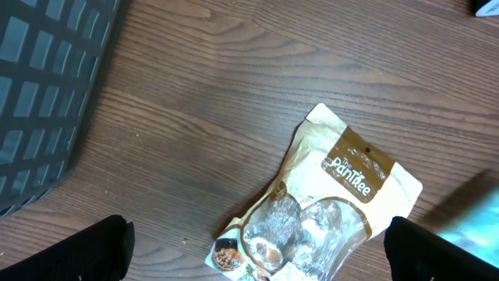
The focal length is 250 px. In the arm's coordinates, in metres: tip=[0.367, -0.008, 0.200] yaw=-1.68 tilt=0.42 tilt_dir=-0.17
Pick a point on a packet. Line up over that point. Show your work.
Packet: at (341, 188)
Going straight down, the gripper lands at: (244, 163)
Offset right in the image ≈ 0.107 m
Offset up in the image ≈ -0.023 m
Image right, in the arm's axes = (cos(yaw), sin(yaw)) = (cos(-1.68), sin(-1.68)) = (-0.109, -0.994)
Image up, in the arm's axes = (-sin(yaw), cos(yaw)) = (0.994, -0.109)
Move = offset right * image right + offset up * image up = 0.107 * (-0.109, -0.994) + (-0.023) * (0.994, -0.109) = (-0.035, -0.104) m
Goal = tip + move = (0.367, -0.008) + (-0.035, -0.104) = (0.332, -0.112) m
Length of the move = sqrt((-0.035)^2 + (-0.104)^2) = 0.110 m
Lined up to begin with (within 0.02 m)? 0.110 >= 0.02, so no
